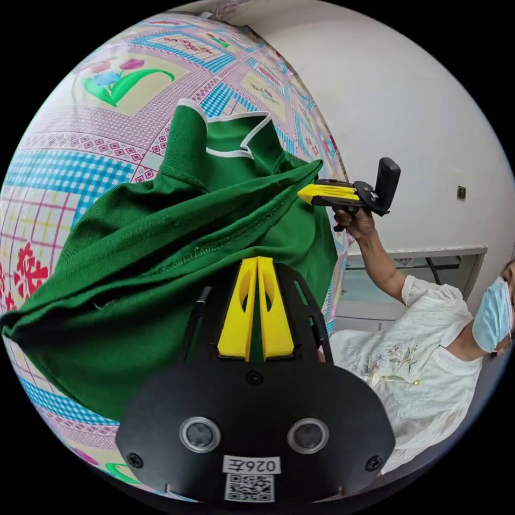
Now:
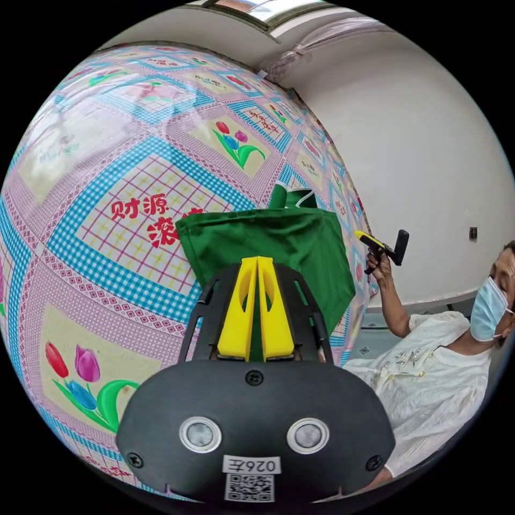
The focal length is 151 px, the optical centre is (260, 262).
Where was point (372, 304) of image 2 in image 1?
[350, 251]
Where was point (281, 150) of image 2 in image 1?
[214, 69]
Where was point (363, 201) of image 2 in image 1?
[337, 140]
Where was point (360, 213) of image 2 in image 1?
[334, 152]
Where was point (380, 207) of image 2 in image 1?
[358, 147]
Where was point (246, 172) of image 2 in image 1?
[122, 109]
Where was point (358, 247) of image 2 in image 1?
hidden
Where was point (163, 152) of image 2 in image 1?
out of view
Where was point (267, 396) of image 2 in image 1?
on the gripper
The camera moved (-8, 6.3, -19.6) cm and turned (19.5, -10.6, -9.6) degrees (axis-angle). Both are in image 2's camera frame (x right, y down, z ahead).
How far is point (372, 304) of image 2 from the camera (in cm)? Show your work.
Same point in image 1: (350, 251)
Lens distortion: too large to triangulate
Estimated depth ≈ 138.0 cm
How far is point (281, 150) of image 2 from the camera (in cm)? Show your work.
Same point in image 1: (214, 69)
Lens distortion: too large to triangulate
Estimated depth ≈ 51.0 cm
